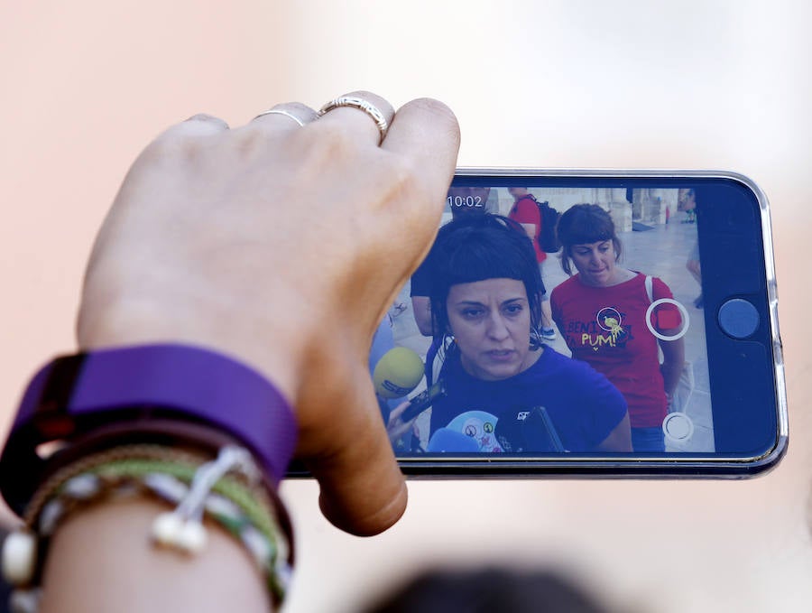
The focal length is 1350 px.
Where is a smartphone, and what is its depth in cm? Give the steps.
Position in the image: (597, 329)
Opposite edges: (392, 339), (776, 318)
Span in pixels = √((776 - 392)² + (339 - 318)²) = 385 px
Actual span ≈ 11.1 cm
Depth = focal length · actual span / span in pixels = 1350 · 11.1 / 385 = 38.9 cm
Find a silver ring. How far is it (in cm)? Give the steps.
Position in the image: (360, 107)
Opposite edges: (330, 100), (388, 124)
Span in pixels = √((388 - 330)² + (124 - 100)²) = 63 px
Actual span ≈ 1.4 cm
Depth = focal length · actual span / span in pixels = 1350 · 1.4 / 63 = 30.0 cm
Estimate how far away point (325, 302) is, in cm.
26.9
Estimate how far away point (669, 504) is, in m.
0.431
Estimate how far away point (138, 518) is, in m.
0.240
